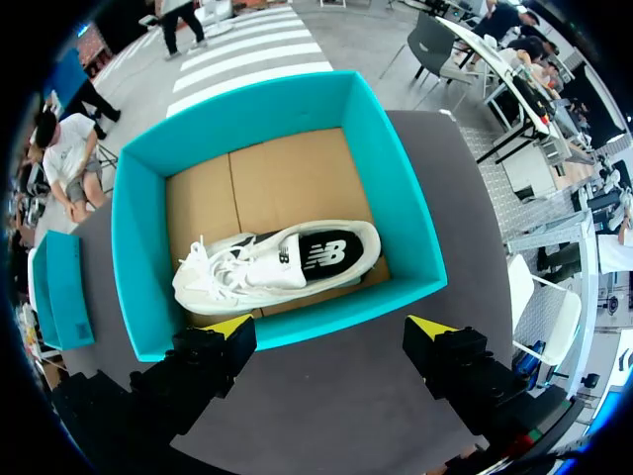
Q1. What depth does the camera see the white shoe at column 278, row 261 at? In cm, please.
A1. 20 cm

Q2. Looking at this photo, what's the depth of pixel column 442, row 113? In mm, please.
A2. 399 mm

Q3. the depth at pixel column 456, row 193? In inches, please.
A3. 14 in

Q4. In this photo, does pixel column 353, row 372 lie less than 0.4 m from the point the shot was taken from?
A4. yes

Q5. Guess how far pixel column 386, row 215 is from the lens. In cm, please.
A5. 28 cm

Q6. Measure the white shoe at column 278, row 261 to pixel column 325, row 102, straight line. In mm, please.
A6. 246 mm

